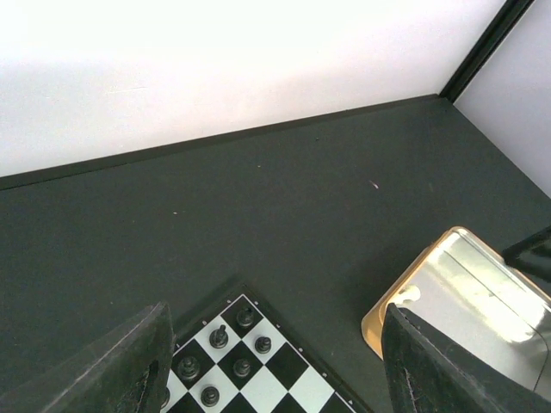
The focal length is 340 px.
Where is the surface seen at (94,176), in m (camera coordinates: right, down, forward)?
(-0.225, -0.038, 0.412)

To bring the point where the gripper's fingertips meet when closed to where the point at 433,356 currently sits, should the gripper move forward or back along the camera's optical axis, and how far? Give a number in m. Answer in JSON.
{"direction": "back", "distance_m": 0.031}

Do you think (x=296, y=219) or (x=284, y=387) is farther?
(x=296, y=219)

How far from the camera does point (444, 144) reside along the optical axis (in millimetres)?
600

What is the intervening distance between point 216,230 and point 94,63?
0.218m

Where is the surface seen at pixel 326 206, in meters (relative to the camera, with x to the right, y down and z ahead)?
(0.067, -0.001, 0.460)

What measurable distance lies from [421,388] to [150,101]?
16.64 inches

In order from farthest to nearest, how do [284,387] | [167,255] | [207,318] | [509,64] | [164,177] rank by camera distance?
[509,64]
[164,177]
[167,255]
[207,318]
[284,387]

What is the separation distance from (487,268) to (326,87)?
35.0 cm

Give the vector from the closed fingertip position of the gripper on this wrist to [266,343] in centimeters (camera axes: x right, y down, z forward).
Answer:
(-1.1, 9.6, 22.5)

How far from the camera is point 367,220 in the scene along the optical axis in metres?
0.461

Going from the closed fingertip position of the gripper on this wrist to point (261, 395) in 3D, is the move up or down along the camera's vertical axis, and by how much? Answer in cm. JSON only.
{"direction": "down", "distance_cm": 13.5}

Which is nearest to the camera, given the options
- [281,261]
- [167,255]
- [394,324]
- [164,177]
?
[394,324]

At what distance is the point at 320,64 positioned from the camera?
49.8cm

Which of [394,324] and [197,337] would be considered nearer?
[394,324]

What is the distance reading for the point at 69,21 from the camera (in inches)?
11.96

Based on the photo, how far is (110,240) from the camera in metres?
0.369

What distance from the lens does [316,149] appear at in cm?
52.0

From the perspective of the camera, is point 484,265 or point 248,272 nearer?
point 248,272

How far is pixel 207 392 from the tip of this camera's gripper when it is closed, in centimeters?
23.5

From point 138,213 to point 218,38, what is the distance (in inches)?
8.81

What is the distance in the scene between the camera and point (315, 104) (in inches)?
22.37

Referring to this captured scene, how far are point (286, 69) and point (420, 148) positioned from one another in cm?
27.2

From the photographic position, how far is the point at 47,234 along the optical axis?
0.358 meters

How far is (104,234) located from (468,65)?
727 millimetres

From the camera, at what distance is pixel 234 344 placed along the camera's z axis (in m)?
0.319

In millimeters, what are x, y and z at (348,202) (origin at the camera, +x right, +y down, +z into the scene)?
(99, -8, 472)
